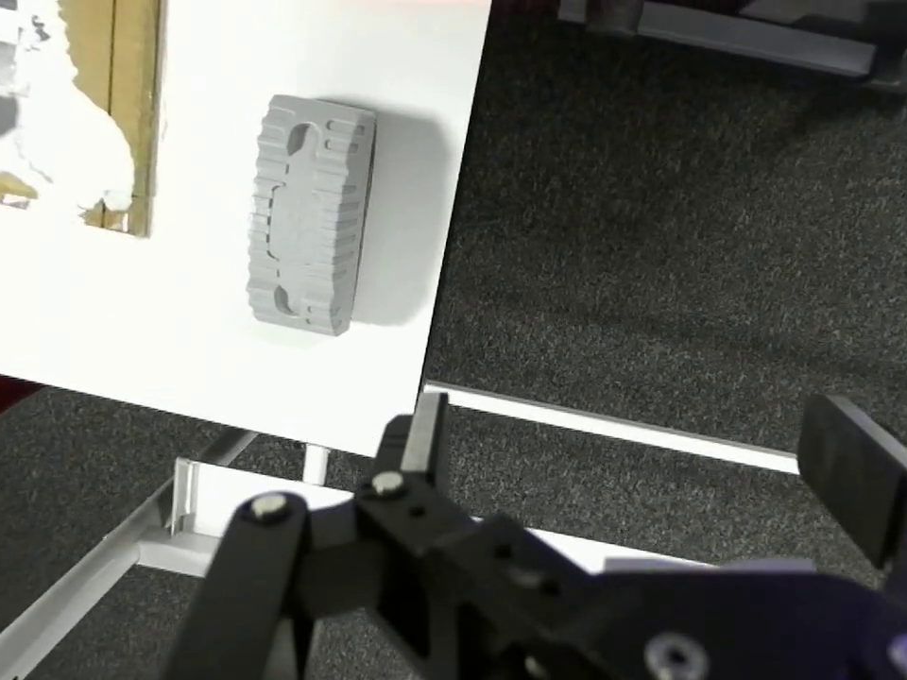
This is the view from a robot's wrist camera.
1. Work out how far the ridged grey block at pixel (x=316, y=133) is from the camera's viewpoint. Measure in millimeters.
The range from the camera to the ridged grey block at pixel (x=316, y=133) is 357 millimeters.
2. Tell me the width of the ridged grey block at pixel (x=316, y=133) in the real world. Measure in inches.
The breadth of the ridged grey block at pixel (x=316, y=133) is about 2.4 inches.
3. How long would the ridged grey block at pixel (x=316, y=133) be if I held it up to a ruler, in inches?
Measured along its longest side, the ridged grey block at pixel (x=316, y=133) is about 5.2 inches.
